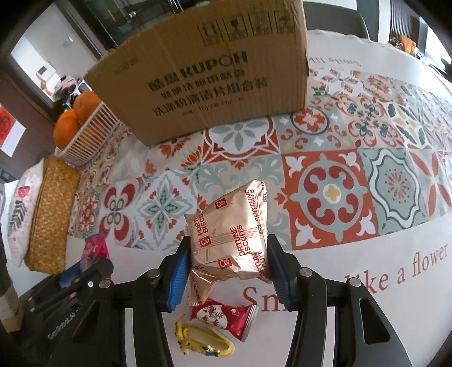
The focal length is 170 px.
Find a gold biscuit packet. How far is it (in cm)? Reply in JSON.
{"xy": [229, 234], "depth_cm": 9.6}
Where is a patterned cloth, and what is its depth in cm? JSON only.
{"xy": [330, 195], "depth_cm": 14.8}
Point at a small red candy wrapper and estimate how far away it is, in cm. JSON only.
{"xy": [226, 318], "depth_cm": 11.6}
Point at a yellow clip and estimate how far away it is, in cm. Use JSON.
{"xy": [202, 340], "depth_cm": 12.3}
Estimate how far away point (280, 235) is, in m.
0.15
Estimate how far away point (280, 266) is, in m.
0.08
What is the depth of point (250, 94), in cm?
16.6
